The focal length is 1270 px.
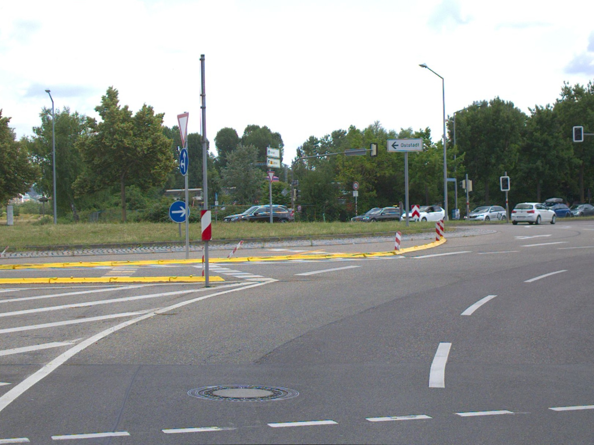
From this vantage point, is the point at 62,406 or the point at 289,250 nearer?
the point at 62,406

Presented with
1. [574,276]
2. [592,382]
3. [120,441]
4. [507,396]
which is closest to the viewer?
[120,441]

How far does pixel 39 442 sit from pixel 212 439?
1.07 metres

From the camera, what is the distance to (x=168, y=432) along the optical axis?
813cm

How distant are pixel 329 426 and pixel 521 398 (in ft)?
6.18

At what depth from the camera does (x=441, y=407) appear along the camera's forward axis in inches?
372

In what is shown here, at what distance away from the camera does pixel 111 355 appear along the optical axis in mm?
12008

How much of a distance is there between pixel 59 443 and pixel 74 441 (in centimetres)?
15

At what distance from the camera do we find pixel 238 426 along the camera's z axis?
8.34m

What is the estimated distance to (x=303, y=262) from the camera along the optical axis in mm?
26834

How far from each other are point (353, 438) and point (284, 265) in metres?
17.8

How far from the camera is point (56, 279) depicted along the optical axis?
21.2m

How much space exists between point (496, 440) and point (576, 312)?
29.0ft

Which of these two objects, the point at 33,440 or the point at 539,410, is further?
the point at 539,410

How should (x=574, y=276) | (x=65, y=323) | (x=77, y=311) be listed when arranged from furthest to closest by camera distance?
(x=574, y=276) → (x=77, y=311) → (x=65, y=323)

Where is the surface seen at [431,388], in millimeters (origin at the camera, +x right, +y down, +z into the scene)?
(1067, 1310, 10126)

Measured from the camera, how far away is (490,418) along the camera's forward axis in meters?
8.79

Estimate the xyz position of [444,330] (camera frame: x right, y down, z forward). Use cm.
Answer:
(167, 122, 1439)

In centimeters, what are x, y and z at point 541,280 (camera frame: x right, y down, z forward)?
(424, 100, 2207)

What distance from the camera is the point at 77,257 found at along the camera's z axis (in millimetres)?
29184

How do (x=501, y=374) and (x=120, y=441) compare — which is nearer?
(x=120, y=441)

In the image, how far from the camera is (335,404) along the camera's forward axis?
9386mm

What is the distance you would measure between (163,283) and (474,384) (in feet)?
37.0
